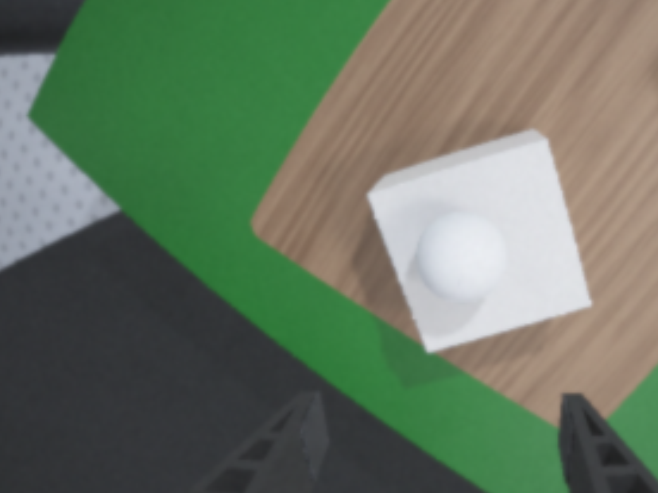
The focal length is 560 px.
**Tell me the distance from the viewpoint to the box at <523, 220>. (Unit: cm) Answer in JSON.**
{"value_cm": 26.3}

**Judge whether pixel <354, 479> lies more than 30 centimetres away from the camera. Answer in JSON.**
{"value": true}

**From the camera's point of view, is pixel <599, 175> or pixel <516, 375> farther away? Answer in JSON.**
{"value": "pixel <516, 375>"}

**Tell me which of pixel <640, 1> and pixel <337, 446> is more distant from the lens. Answer in JSON.**
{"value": "pixel <337, 446>"}

**Judge whether pixel <518, 220> lies more than 11 centimetres away from the camera. Answer in JSON.**
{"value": true}

**Please report the distance between the lens and pixel <110, 489>. (Unit: cm) Answer in JSON.**
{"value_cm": 42.1}

